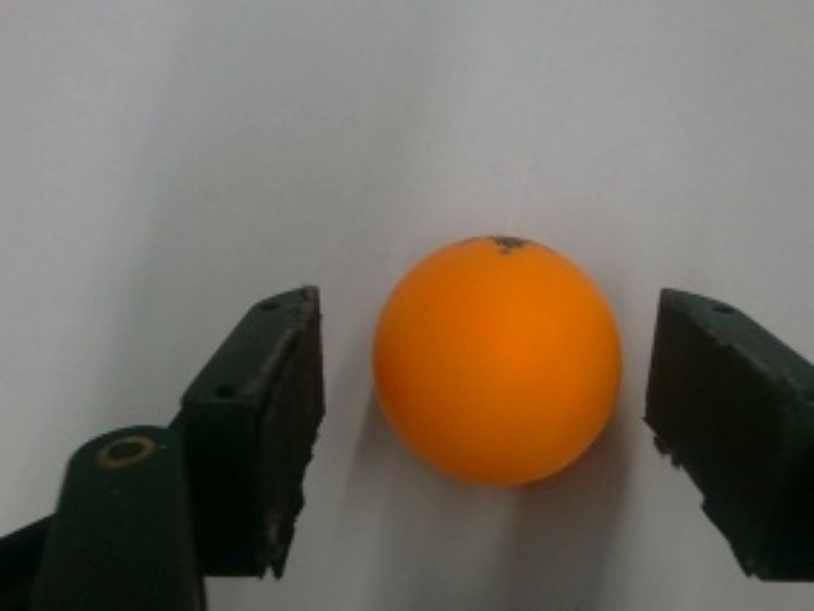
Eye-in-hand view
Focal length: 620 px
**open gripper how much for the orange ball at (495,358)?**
~1.5 inches

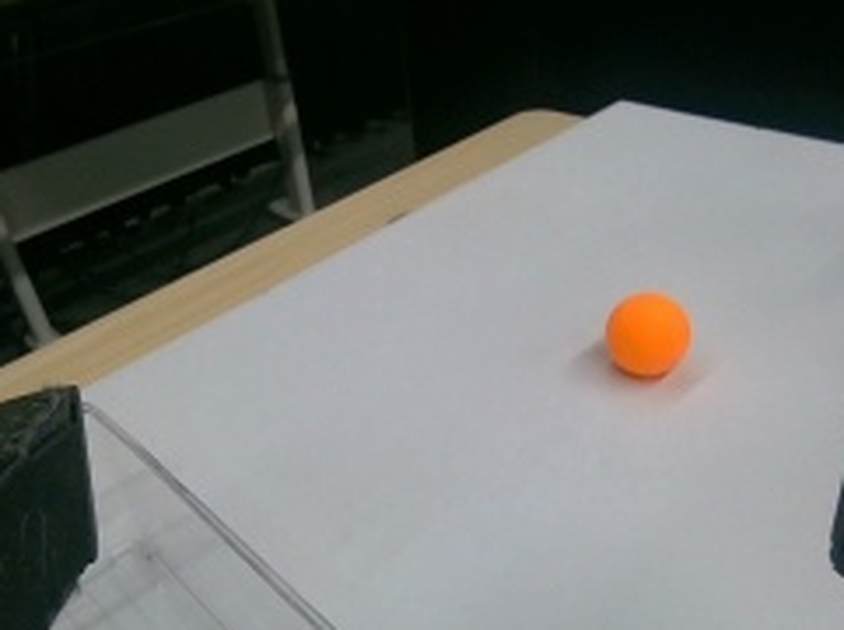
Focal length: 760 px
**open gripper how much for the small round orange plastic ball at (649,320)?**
~1.5 inches

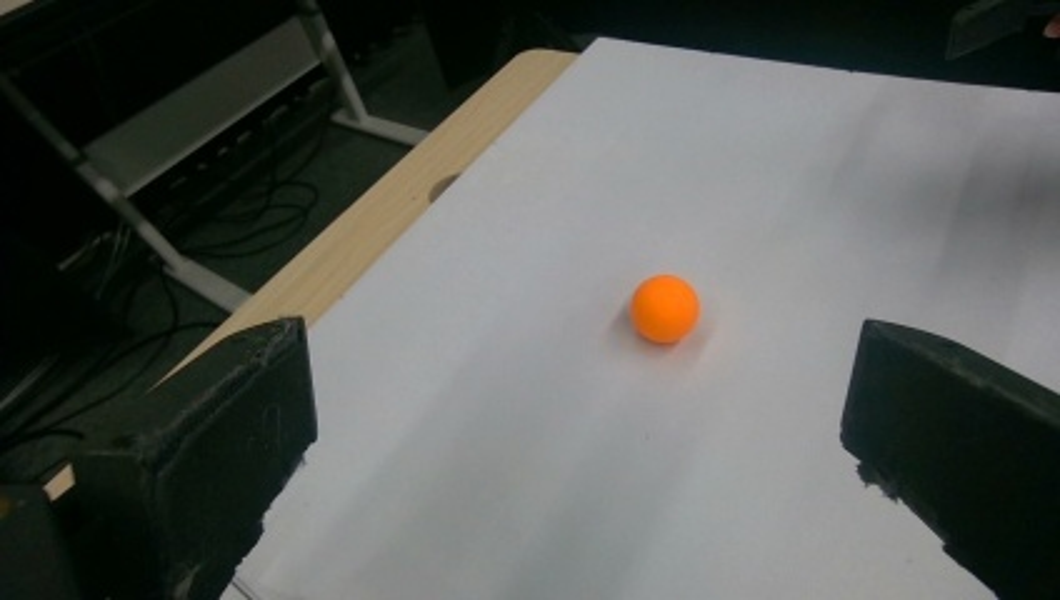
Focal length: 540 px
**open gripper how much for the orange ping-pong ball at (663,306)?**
~1.5 inches

